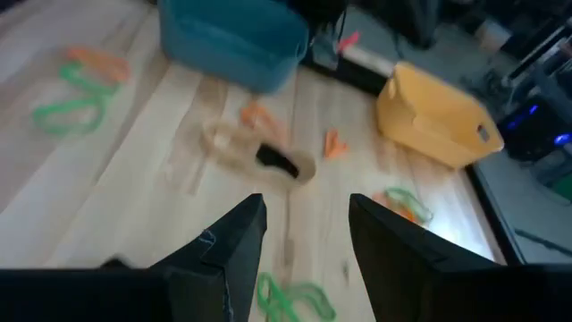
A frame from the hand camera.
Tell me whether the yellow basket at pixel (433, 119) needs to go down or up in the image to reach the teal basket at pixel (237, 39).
up

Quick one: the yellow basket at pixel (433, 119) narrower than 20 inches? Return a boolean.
true

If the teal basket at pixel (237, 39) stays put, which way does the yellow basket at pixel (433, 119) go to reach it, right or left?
left

